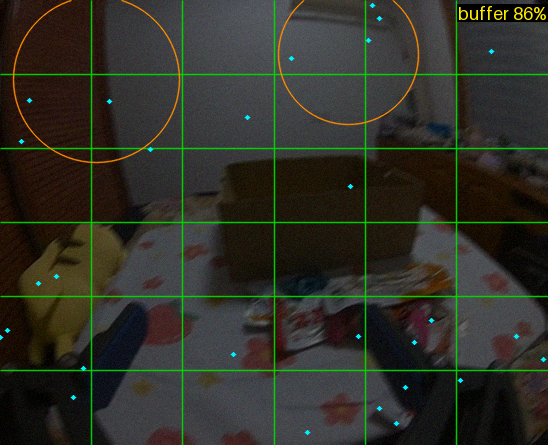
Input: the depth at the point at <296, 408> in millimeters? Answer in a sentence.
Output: It's roughly 179 millimeters from the lens.
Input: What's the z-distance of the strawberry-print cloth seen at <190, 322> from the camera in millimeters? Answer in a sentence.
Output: It's about 283 millimeters away.
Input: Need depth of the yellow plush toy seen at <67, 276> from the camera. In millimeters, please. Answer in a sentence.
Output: I'd estimate 490 millimeters.
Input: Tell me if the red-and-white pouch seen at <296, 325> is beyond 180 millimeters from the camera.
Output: Yes
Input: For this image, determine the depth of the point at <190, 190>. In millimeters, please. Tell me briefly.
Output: 2247 millimeters or so.
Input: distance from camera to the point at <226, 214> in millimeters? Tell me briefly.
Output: Depth: 304 millimeters.
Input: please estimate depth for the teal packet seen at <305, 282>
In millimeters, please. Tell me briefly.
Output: 317 millimeters or so.
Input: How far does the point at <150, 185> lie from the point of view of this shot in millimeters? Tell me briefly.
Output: Maybe 2155 millimeters.
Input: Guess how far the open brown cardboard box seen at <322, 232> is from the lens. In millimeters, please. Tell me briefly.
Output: Maybe 337 millimeters.
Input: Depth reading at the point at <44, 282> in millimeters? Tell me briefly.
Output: Depth: 421 millimeters.
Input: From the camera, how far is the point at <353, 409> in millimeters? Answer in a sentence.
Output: The camera is 171 millimeters from the point at <353, 409>.
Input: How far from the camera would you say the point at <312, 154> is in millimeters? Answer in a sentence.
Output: It's roughly 2282 millimeters from the lens.
